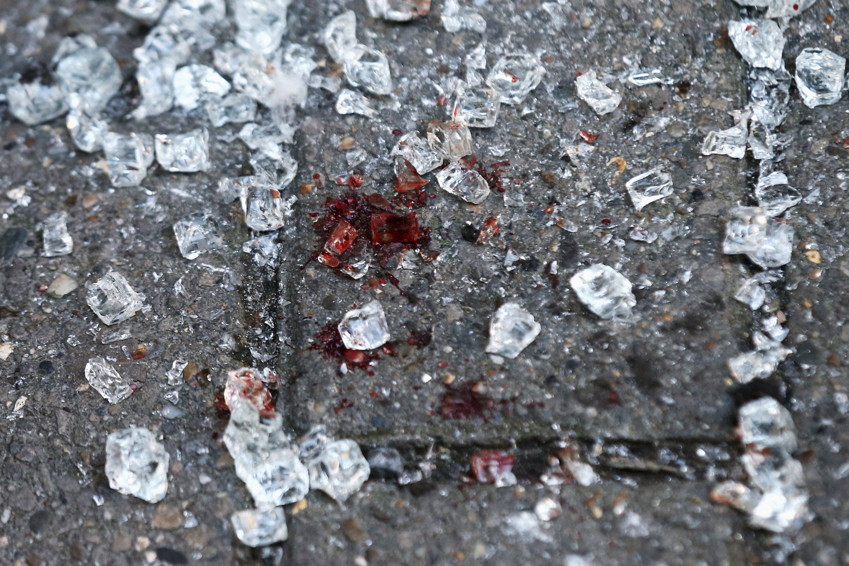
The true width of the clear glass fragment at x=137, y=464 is 0.5 in.
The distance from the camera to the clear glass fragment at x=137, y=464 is 7.5 in.
